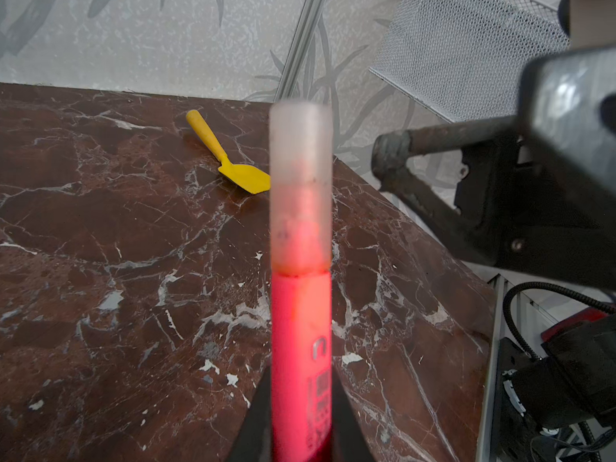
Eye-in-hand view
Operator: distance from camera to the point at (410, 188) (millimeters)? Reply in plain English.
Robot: I'd estimate 109 millimeters.
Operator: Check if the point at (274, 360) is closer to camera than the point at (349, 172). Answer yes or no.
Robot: Yes.
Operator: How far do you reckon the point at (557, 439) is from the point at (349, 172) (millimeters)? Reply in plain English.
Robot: Approximately 529 millimeters.
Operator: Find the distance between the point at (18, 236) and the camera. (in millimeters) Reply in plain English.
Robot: That's 230 millimeters.
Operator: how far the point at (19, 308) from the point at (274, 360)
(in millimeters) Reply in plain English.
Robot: That's roughly 256 millimeters.
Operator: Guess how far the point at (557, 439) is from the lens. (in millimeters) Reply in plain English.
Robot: 322 millimeters or so.
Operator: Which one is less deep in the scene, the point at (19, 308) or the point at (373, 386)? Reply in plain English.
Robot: Should be the point at (19, 308).
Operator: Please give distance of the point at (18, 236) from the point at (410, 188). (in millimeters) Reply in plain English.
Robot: About 326 millimeters apart.
